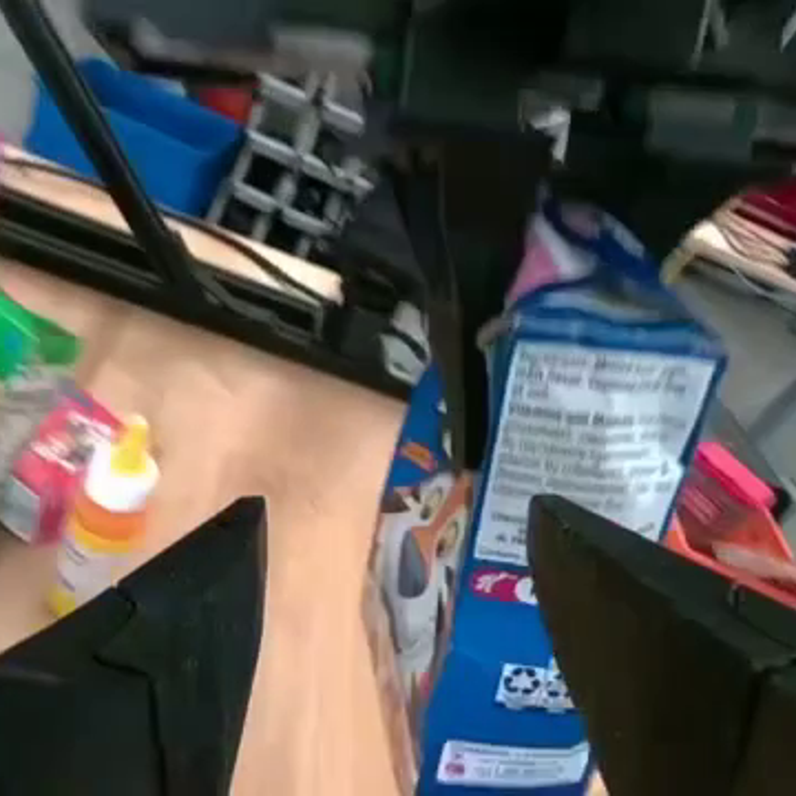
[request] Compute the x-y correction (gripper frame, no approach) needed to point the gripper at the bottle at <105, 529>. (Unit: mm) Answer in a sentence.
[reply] The alignment correction needed for the bottle at <105, 529> in the end effector's frame is 103 millimetres to the left and 98 millimetres down.
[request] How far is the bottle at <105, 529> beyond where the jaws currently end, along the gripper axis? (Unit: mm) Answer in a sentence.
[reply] Along the tool axis, the bottle at <105, 529> sits beyond the tool tip by 163 millimetres.
